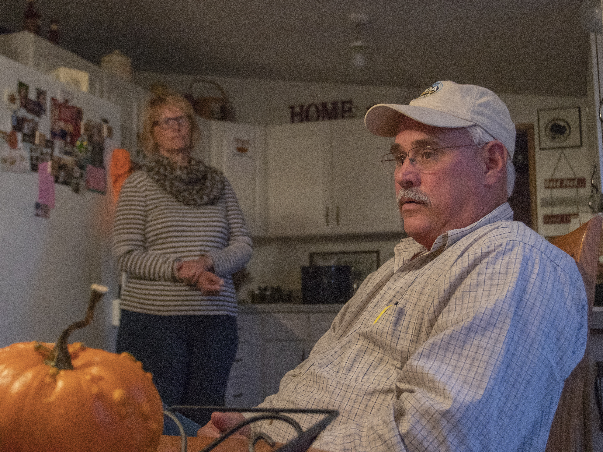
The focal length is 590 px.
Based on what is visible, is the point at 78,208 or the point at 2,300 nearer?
the point at 2,300

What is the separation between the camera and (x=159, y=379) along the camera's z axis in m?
1.95

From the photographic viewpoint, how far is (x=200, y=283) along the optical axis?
2.03 metres

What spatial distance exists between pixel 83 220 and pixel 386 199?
6.82 ft

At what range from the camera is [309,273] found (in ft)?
12.1

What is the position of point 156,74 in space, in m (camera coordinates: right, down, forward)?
(-1.10, -1.15, 4.43)

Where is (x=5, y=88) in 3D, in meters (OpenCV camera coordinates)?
(-1.01, -0.47, 2.00)

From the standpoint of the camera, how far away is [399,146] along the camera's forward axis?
1.15m

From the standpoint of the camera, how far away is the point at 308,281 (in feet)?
12.2

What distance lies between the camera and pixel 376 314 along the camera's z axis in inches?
41.4

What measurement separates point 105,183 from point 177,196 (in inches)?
20.0

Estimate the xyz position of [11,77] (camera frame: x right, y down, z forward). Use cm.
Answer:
(-100, -51, 202)

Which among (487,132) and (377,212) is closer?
(487,132)

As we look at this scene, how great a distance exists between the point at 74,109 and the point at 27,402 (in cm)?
217

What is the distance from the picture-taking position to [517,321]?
2.56 feet

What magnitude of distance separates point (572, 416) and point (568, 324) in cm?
18

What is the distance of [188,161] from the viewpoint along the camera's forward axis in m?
2.31

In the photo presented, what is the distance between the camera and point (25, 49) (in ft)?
8.82

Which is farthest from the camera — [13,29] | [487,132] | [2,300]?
[13,29]

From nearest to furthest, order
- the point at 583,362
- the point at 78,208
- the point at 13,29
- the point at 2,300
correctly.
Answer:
the point at 583,362, the point at 2,300, the point at 78,208, the point at 13,29

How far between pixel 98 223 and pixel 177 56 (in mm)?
1971

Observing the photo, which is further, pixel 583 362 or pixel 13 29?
pixel 13 29

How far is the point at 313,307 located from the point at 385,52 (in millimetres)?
1552
